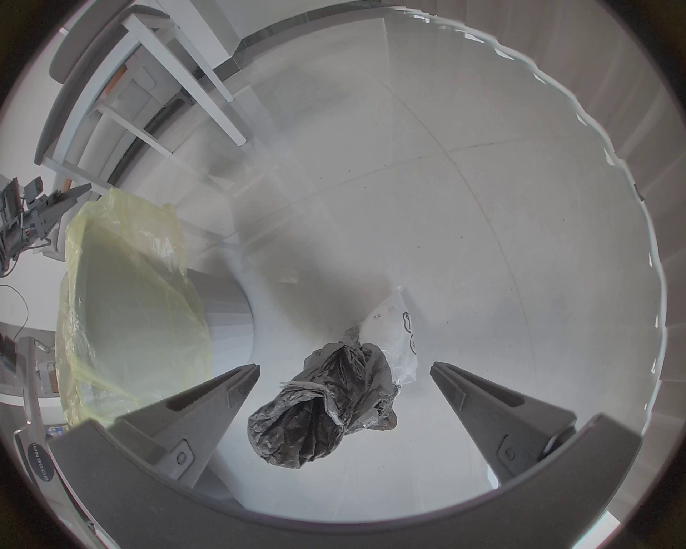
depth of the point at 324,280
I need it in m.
0.263 m.
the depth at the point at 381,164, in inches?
10.8 in.
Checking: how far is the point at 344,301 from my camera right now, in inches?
9.9 in.
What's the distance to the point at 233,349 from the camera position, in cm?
22.1 cm.
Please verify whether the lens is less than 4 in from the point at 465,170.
No.
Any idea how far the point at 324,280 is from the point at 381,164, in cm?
21.0 cm.
